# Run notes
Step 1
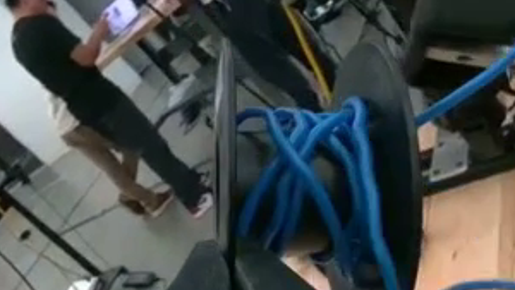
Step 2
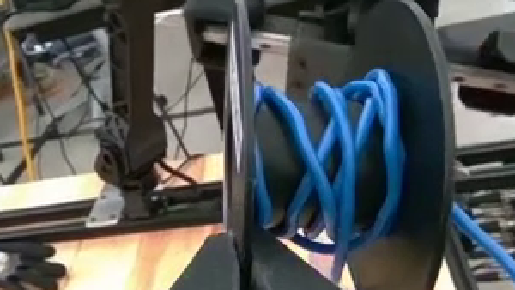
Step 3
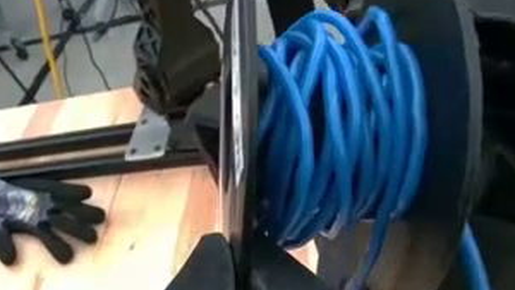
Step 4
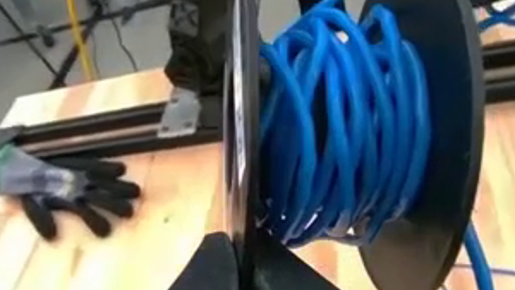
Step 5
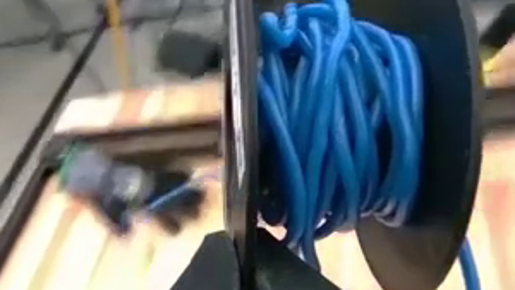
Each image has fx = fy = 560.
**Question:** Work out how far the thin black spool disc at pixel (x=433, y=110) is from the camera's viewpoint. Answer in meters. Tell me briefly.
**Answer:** Looks like 0.11 m.

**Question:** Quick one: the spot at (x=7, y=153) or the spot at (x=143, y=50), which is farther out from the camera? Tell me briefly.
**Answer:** The more distant is the spot at (x=143, y=50).

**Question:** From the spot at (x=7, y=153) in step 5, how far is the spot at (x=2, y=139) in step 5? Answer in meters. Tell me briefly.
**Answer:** Around 0.12 m.

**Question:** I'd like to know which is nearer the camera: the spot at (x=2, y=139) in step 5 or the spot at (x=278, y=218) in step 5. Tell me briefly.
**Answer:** The spot at (x=278, y=218) in step 5 is nearer.

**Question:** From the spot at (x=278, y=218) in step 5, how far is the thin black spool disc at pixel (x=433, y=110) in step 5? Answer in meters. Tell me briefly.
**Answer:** Close to 0.04 m.

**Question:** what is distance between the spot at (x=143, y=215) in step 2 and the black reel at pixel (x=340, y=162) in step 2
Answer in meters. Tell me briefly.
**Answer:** I get 0.66 m.

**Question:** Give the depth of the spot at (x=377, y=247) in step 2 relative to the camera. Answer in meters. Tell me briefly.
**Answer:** Roughly 0.14 m.

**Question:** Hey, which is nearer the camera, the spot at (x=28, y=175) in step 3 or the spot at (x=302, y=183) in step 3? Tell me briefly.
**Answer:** Looks like the spot at (x=302, y=183) in step 3.

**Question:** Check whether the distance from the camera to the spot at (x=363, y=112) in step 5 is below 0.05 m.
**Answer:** no

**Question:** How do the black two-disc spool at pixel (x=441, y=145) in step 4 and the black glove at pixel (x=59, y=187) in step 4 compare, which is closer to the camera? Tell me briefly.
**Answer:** Going with the black two-disc spool.

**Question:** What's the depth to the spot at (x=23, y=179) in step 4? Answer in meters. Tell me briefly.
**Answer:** The camera is 0.67 m from the spot at (x=23, y=179) in step 4.

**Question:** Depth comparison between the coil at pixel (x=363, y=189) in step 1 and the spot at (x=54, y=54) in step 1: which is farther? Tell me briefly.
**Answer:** Looks like the spot at (x=54, y=54) in step 1.

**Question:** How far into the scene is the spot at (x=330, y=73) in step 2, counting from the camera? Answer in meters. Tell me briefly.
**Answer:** About 0.29 m from the camera.

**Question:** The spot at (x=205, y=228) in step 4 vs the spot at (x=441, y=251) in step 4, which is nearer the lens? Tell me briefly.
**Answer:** The nearer one is the spot at (x=441, y=251) in step 4.

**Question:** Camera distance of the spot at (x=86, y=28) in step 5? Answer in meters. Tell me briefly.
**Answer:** Roughly 2.85 m.

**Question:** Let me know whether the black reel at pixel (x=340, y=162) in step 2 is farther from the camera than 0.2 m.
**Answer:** no

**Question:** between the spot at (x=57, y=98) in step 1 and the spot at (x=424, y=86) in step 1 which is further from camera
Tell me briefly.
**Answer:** The spot at (x=57, y=98) in step 1 is further away.

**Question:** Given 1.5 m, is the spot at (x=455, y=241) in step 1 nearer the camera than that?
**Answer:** yes

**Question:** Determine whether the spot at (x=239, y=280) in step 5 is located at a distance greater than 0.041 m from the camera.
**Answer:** yes

